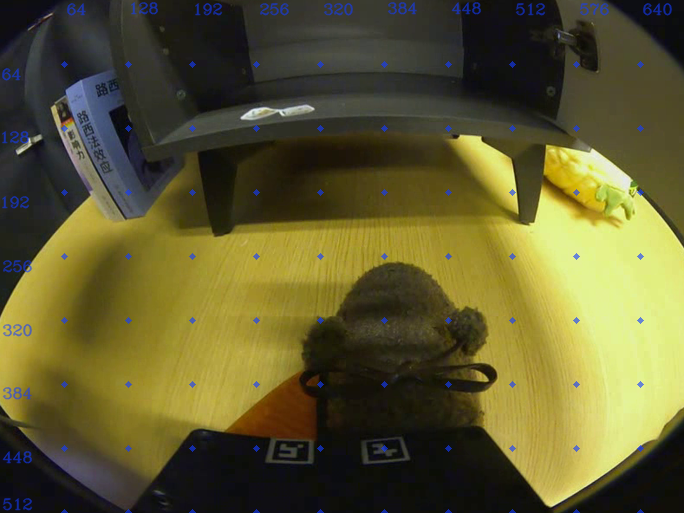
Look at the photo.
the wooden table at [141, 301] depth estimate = 230 millimeters.
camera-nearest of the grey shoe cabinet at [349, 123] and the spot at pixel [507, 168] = The grey shoe cabinet at [349, 123].
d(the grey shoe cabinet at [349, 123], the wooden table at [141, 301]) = 265 millimeters.
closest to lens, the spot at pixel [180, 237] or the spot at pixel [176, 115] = The spot at pixel [176, 115].
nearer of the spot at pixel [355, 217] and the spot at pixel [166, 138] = The spot at pixel [166, 138].
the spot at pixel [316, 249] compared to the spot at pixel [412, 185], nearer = The spot at pixel [316, 249].
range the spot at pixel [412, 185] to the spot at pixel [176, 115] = 276 millimeters.
